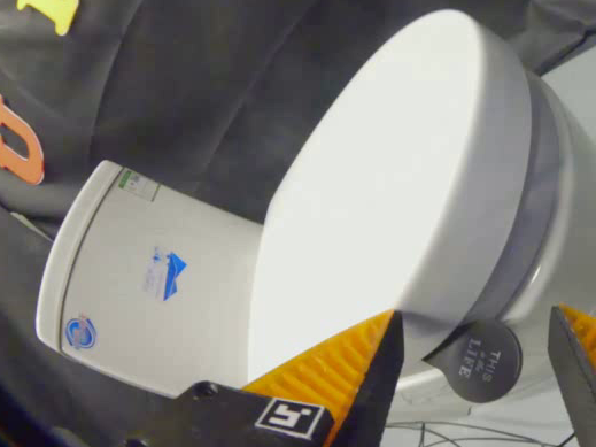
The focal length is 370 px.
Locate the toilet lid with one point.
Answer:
(387,186)

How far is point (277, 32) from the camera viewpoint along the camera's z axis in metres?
0.81

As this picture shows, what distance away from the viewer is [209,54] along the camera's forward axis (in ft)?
2.81

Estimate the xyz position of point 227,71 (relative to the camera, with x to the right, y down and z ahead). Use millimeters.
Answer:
(-222, -423, 897)

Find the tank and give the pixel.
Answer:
[152, 284]

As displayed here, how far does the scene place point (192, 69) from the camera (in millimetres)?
891

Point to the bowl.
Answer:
[577,221]

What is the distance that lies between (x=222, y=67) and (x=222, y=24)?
5.06 inches

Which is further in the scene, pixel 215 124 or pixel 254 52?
pixel 215 124

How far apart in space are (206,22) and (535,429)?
3.724 ft

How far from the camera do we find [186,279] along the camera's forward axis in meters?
0.52

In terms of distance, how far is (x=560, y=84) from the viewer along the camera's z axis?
613 millimetres

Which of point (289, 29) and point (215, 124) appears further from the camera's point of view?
point (215, 124)

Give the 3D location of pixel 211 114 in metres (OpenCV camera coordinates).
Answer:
(-0.270, -0.324, 0.998)

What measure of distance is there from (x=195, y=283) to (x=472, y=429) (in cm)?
49.1

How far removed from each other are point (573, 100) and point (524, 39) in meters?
0.30

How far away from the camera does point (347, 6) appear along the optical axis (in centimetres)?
74.3

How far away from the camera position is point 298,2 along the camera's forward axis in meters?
0.75

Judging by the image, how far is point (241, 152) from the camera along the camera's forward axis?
3.607 ft

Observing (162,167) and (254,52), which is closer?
(254,52)
